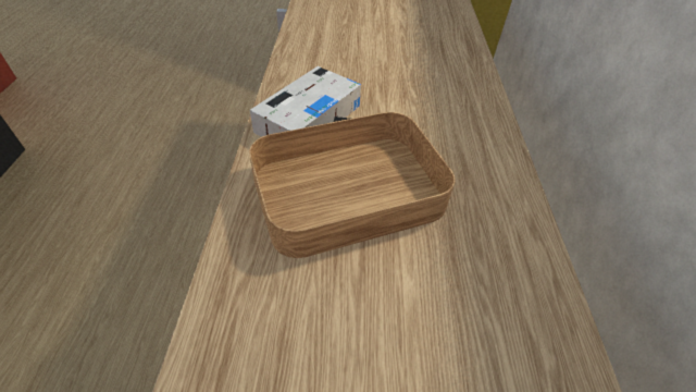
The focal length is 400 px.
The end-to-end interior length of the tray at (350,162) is 301mm.
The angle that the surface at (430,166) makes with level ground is 90 degrees.
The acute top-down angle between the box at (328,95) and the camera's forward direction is 33 degrees.
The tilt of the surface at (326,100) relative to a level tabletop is 1 degree.
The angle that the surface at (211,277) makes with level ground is 0 degrees.
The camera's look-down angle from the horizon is 47 degrees.
